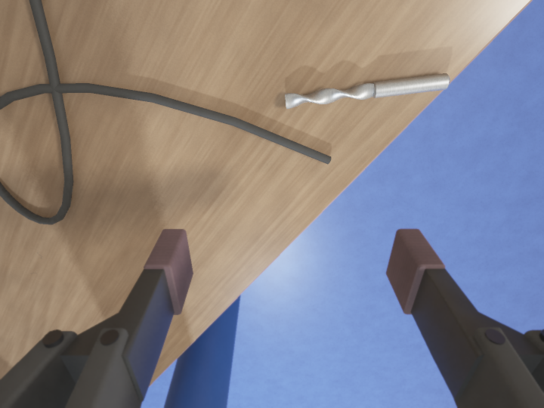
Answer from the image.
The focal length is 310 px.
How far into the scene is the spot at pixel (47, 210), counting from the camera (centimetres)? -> about 23.5 centimetres
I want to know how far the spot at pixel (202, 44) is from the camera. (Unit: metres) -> about 0.175 metres
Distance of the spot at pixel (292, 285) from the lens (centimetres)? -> about 114.8 centimetres
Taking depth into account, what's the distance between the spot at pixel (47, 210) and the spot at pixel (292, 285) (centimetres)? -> about 99.1 centimetres
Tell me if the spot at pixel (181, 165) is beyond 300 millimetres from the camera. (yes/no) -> no
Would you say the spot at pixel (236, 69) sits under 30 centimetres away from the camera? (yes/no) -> yes
